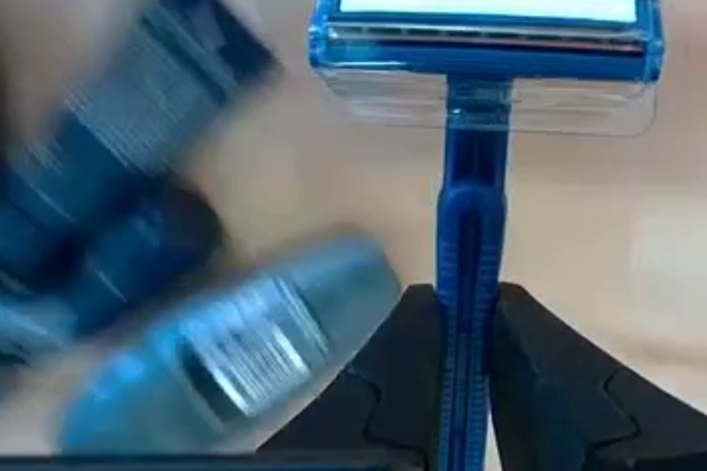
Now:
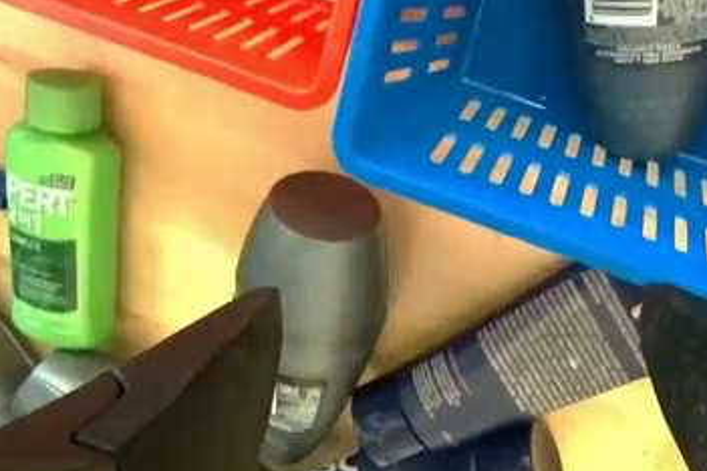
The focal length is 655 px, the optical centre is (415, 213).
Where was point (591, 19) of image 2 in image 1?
out of view
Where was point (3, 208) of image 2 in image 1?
out of view
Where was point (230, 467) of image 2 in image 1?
on the gripper
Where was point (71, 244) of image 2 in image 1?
out of view
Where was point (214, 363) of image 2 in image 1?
on the gripper
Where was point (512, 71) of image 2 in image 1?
out of view
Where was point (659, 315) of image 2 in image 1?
on the gripper
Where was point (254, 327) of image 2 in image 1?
on the gripper
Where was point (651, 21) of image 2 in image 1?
out of view
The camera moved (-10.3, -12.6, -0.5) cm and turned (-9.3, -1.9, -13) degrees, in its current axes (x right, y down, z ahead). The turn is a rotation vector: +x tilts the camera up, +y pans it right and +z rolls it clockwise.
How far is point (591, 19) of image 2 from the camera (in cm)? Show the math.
Match in image 1: out of view, so can't triangulate
Depth by eye ≈ 14.5 cm
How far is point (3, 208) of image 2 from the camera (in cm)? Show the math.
Match in image 1: out of view, so can't triangulate
Depth by eye ≈ 24.6 cm
